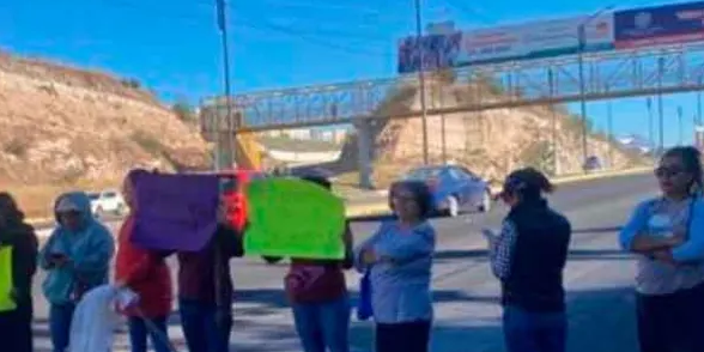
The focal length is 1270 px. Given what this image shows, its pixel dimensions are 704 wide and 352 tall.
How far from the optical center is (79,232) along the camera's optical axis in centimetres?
903

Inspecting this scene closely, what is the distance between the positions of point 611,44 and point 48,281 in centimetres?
6912

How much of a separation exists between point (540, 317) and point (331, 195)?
67.3 inches

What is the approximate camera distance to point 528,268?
6936 millimetres

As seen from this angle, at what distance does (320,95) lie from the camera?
6974cm

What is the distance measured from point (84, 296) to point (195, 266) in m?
0.92

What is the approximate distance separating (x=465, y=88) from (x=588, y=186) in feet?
48.2

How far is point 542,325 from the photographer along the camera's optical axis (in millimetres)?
6953

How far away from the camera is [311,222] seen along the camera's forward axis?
7.93 meters

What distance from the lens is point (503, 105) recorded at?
6482cm

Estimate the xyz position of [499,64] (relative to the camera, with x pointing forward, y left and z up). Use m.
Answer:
(73.61, -8.34, 6.34)

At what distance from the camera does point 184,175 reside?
317 inches

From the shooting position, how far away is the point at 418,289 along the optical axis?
7563 millimetres

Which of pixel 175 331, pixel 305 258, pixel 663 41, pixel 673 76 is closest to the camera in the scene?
pixel 305 258

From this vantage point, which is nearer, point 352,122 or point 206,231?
point 206,231

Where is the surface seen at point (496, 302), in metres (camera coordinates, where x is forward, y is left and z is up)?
(14.53, -1.63, -1.44)

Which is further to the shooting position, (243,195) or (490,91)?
(490,91)

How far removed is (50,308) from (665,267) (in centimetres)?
453

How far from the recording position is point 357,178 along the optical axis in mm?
78076

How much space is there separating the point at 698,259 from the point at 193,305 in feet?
10.7

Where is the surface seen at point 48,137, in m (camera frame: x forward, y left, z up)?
(63.86, 15.49, 2.02)

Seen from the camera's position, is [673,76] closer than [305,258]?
No

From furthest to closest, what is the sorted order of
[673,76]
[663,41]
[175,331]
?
[663,41]
[673,76]
[175,331]
